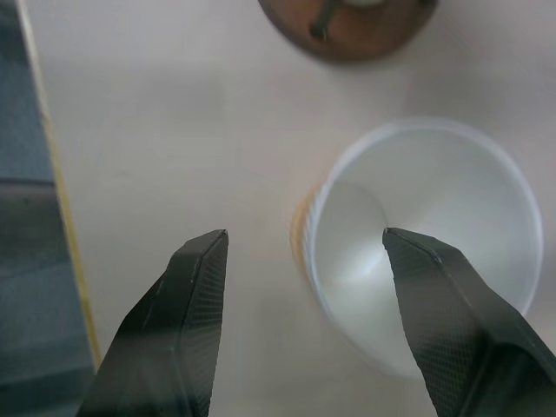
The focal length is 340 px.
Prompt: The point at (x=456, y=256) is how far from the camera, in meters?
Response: 0.074

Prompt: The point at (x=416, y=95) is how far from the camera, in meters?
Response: 0.187

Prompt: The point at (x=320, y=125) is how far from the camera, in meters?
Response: 0.182

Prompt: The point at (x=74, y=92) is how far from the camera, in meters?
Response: 0.163

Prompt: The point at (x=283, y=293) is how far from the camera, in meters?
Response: 0.170

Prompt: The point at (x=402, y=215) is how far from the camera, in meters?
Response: 0.176

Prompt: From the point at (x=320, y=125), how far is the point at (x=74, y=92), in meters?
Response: 0.123

